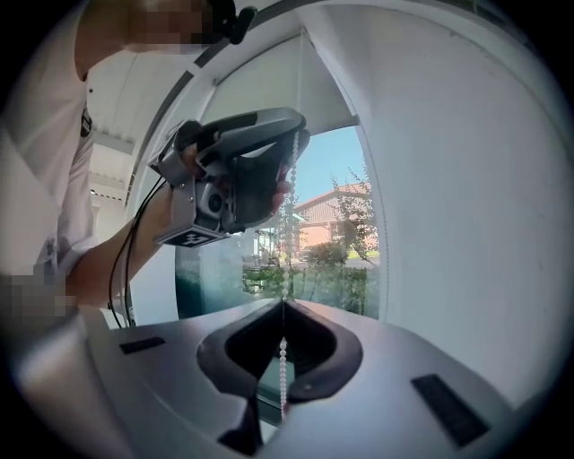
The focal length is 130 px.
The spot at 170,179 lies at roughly ten centimetres from the camera.
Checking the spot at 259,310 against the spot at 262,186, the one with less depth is the spot at 259,310.
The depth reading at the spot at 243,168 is fourteen centimetres.
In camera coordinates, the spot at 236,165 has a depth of thirteen centimetres.
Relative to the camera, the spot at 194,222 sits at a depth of ten centimetres.
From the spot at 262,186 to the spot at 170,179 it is nine centimetres.
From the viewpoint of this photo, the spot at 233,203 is fourteen centimetres away.
